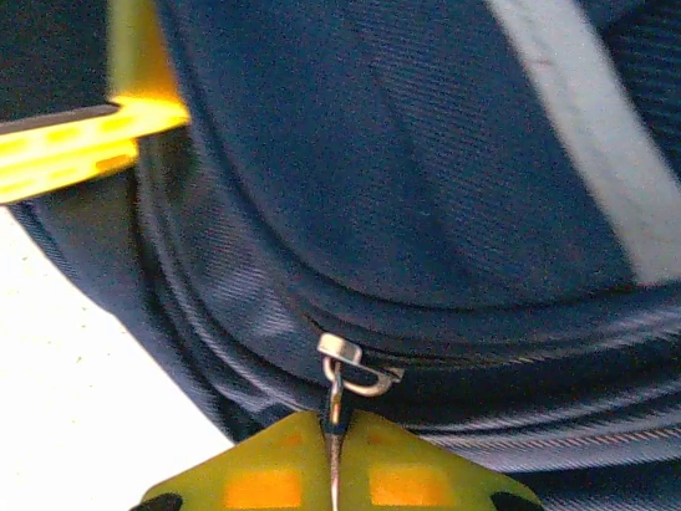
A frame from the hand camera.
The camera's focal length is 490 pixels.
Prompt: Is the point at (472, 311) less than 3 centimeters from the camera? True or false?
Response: False

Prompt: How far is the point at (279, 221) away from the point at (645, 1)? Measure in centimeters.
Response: They're about 6.1 centimeters apart.

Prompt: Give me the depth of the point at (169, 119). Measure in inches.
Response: I'd estimate 4.1 inches.

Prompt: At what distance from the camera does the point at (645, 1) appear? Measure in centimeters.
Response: Its depth is about 6.8 centimeters.

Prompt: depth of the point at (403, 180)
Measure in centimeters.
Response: Somewhere near 7.7 centimeters.

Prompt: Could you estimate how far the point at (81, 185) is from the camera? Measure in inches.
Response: It's roughly 5.2 inches from the lens.

